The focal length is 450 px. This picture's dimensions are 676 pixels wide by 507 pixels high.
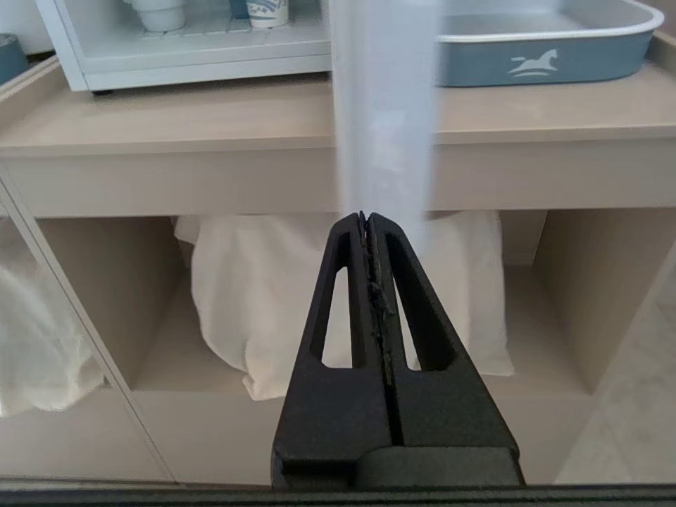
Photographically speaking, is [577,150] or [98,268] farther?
[98,268]

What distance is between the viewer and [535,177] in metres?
0.512

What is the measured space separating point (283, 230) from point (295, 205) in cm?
16.3

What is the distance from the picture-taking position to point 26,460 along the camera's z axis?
1.003m

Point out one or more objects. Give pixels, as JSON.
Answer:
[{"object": "open door", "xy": [382, 105]}, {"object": "cup", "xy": [160, 15]}]

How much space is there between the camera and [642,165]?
50.3cm

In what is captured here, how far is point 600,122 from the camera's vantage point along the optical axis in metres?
0.478

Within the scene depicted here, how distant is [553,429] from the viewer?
851 mm

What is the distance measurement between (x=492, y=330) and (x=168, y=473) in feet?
2.603

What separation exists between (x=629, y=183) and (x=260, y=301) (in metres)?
0.548

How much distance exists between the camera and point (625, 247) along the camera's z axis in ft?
2.225

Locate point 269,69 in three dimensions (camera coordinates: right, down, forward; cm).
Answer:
(-9.0, -23.7, 58.1)

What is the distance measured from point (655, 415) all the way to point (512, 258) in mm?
627

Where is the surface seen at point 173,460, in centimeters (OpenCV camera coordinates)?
(-36.7, 45.9, 98.9)

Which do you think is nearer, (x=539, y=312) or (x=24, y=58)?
(x=24, y=58)

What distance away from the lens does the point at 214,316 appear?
782 millimetres

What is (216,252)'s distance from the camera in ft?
2.357

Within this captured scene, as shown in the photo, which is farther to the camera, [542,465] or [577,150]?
[542,465]
